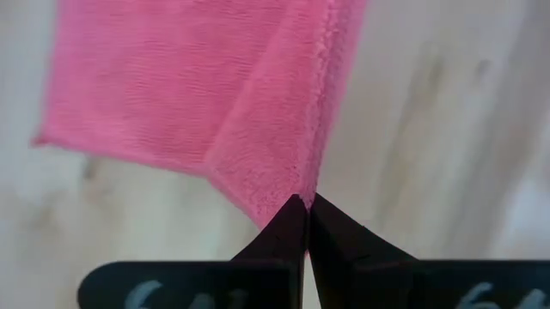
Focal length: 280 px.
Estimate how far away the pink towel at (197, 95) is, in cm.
16.3
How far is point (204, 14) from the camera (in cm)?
15.5
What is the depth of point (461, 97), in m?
0.164
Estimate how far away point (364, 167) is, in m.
0.168
